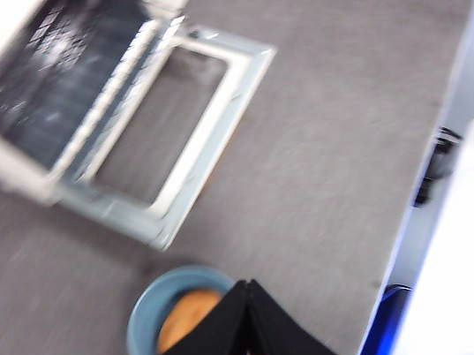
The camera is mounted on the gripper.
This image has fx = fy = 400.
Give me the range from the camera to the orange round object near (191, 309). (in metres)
Close to 0.403 m.
